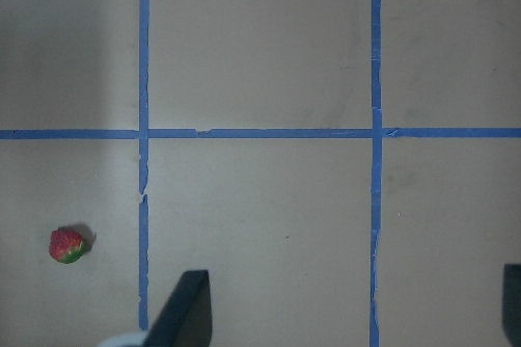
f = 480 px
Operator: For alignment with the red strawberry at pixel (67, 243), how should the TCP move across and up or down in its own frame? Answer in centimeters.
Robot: 26.7 cm left, then 11.5 cm down
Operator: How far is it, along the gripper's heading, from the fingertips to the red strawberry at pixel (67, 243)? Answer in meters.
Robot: 0.312 m
